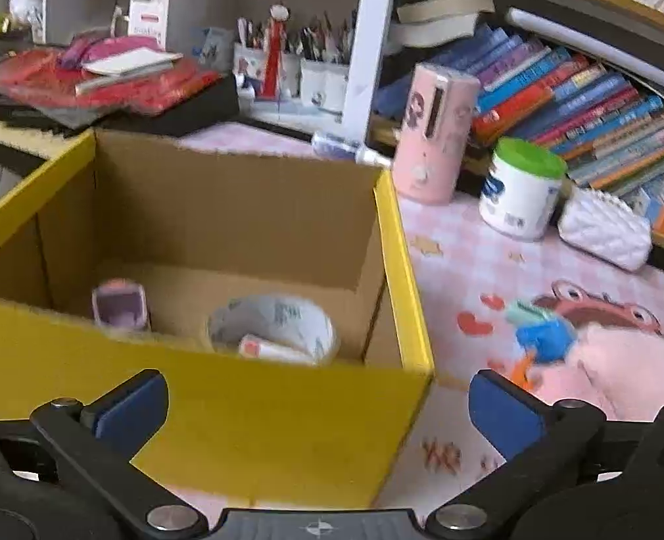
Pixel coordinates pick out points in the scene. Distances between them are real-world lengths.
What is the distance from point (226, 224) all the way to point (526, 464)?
1.122ft

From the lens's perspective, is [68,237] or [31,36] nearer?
[68,237]

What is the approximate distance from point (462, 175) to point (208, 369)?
1.993 ft

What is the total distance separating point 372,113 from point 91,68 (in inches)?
17.84

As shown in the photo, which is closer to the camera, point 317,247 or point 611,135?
point 317,247

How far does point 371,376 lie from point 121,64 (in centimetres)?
72.9

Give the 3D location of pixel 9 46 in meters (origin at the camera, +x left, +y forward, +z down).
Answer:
(0.745, 0.870, -0.516)

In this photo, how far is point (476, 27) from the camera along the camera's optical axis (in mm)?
633

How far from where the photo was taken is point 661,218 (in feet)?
1.910

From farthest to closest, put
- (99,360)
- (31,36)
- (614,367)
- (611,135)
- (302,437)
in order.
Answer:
(31,36) > (611,135) > (614,367) > (302,437) > (99,360)

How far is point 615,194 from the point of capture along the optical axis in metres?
0.636

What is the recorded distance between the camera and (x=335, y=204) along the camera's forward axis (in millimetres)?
375

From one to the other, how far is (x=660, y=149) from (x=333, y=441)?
65.6 cm

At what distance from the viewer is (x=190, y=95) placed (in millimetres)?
663

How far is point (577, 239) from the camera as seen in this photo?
0.558m

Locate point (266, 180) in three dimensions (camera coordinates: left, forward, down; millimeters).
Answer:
(49, 365, -67)

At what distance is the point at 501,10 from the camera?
2.022 ft

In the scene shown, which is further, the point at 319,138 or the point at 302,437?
the point at 319,138

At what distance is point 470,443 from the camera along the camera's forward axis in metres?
0.304

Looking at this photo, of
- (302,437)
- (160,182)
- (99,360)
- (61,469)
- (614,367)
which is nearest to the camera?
(61,469)

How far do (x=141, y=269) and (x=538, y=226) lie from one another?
17.55 inches

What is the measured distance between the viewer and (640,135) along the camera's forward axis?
59.5 cm

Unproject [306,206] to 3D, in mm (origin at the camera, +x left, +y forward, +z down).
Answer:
(20, 376, -49)
